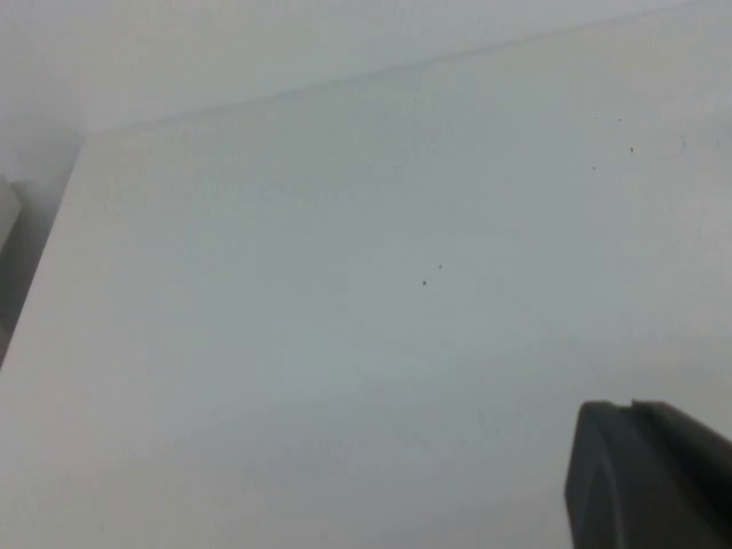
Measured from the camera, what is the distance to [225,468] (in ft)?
1.023

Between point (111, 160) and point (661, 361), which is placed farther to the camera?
point (111, 160)

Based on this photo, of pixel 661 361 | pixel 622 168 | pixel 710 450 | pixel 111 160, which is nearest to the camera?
pixel 710 450

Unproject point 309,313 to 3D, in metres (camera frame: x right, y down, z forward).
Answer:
(-0.032, 0.018, 0.378)

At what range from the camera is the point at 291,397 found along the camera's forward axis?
0.335m

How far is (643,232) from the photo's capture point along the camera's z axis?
0.370 meters

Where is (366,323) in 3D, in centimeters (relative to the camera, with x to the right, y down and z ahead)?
(-0.1, 2.2, 36.3)

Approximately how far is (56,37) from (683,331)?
1.559 ft

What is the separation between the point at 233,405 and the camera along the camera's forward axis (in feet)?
1.113

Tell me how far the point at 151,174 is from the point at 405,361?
0.969 ft

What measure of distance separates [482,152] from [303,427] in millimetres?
234

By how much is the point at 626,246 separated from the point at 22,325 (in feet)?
1.155

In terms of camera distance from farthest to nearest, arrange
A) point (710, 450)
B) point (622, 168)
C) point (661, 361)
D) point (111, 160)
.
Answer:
point (111, 160) > point (622, 168) > point (661, 361) > point (710, 450)

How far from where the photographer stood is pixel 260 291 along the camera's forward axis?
1.319 feet

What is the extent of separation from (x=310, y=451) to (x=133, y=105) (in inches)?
14.88

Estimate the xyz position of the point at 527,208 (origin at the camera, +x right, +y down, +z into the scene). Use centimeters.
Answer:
(9.3, -4.2, 40.7)

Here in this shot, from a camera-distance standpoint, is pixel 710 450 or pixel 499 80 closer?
pixel 710 450

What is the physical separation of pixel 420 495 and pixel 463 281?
128 mm

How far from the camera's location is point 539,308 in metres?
0.345

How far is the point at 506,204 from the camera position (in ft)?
1.362

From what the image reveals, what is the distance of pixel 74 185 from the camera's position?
547 mm

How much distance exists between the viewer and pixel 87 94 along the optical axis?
1.832 feet

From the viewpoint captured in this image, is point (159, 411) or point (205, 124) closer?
point (159, 411)
